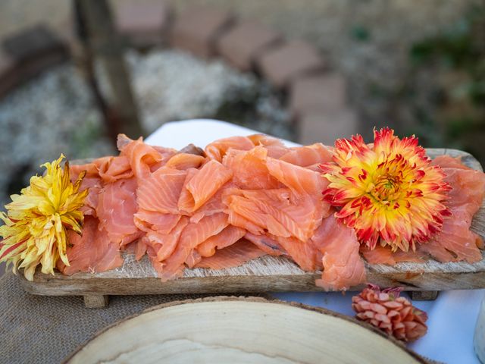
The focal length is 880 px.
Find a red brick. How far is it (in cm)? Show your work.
Pixel: (289, 62)
Endpoints: (258, 68), (320, 55)
Apparent span = √((320 − 258)² + (68 − 55)²) = 63 px
Real span ≈ 18.0 cm
Depth = focal length × real span ÷ apparent span = 880 × 18.0 ÷ 63 = 251.4 cm
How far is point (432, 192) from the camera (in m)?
1.275
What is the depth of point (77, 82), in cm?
265.1
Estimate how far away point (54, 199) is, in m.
1.299
